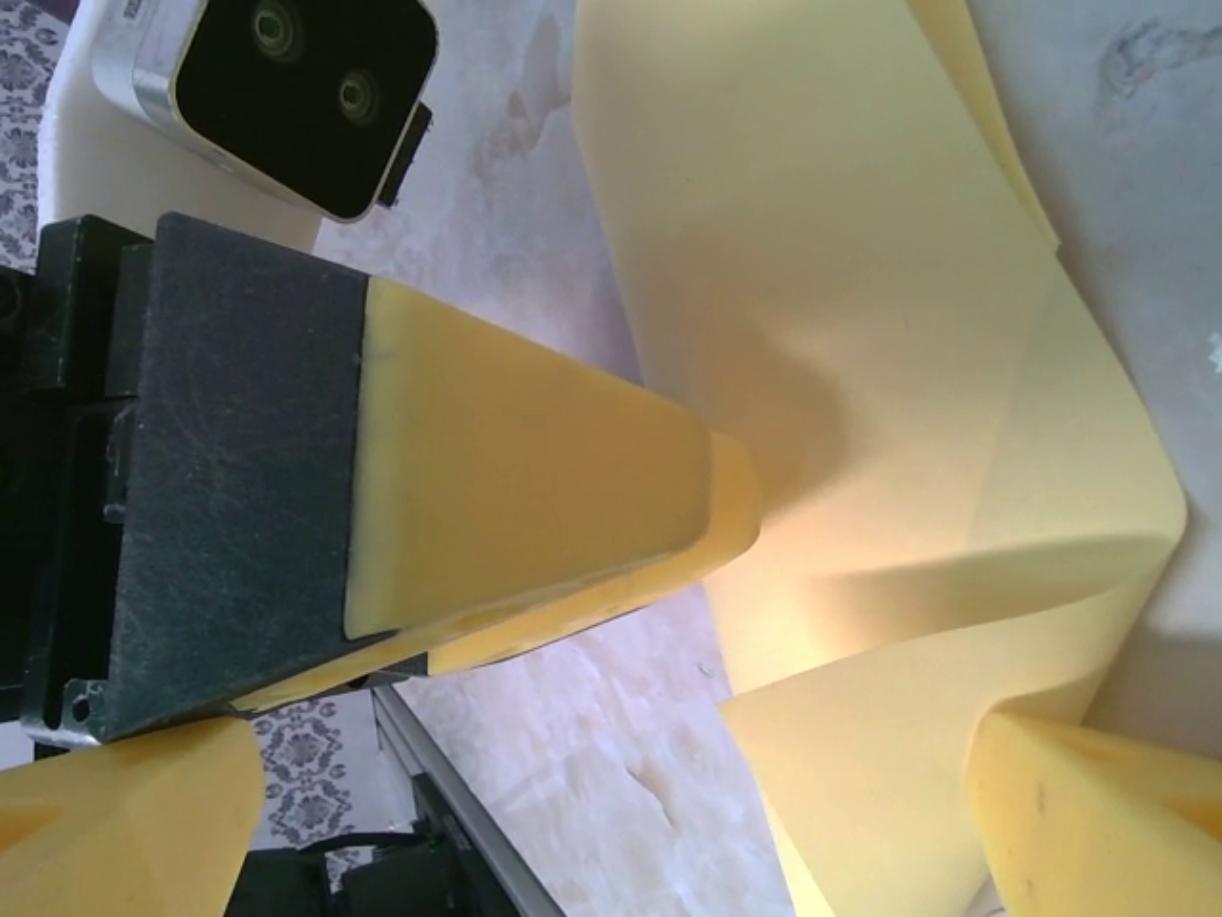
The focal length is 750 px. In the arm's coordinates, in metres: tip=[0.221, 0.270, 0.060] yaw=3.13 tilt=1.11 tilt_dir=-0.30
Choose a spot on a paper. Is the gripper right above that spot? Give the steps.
Paper: at (842, 285)
Spot straight below the gripper: (894, 667)
Offset right in the picture ≈ -0.016 m
Offset up in the picture ≈ 0.058 m
Picture right, in the arm's axes = (cos(yaw), sin(yaw)) = (cos(3.13), sin(3.13)) = (-1.000, 0.012)
Picture up, in the arm's axes = (-sin(yaw), cos(yaw)) = (-0.012, -1.000)
Move = offset right * picture right + offset up * picture up = -0.016 * (-1.000, 0.012) + 0.058 * (-0.012, -1.000) = (0.015, -0.058) m
Target = tip + move = (0.221, 0.270) + (0.015, -0.058) = (0.236, 0.212) m
Distance to move = sqrt(0.015^2 + (-0.058)^2) = 0.060 m
Lined up (within 0.02 m)? 0.060 >= 0.02, so no
